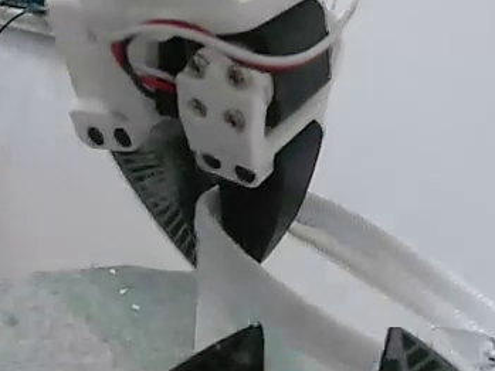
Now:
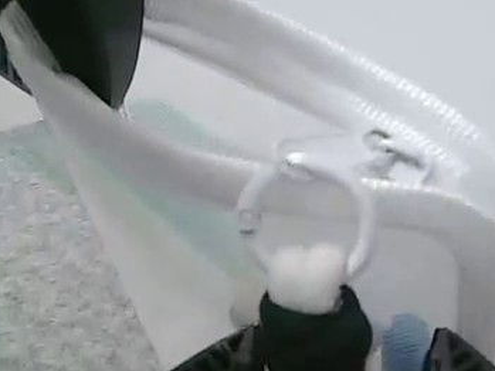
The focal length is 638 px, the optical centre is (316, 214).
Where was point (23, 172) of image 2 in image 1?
[63, 312]
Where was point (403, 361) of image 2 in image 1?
out of view
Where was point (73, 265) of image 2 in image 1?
out of view
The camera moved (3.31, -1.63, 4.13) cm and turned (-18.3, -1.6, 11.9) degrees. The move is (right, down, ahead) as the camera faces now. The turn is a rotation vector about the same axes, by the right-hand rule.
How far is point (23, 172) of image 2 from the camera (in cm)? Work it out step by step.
In image 1: (63, 312)
Lens distortion: small
Corrected for the turn = (63, 312) rotated by (18.3, 1.6, -11.9) degrees = (90, 156)
Shift in x = 90 - 23 = 67 px
Pixels from centre = 90 - 316 = -226 px
Depth = (focal length * move right - pixels from centre * move ahead) / shift = (638 * 3.31 - (-226) * 4.13) / 67 = (2111.78 - (-933.38)) / 67 = 3045.16 / 67 = 45.5 cm
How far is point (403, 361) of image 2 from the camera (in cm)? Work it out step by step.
In image 1: out of view, so can't triangulate
Estimated depth ≈ 13.6 cm
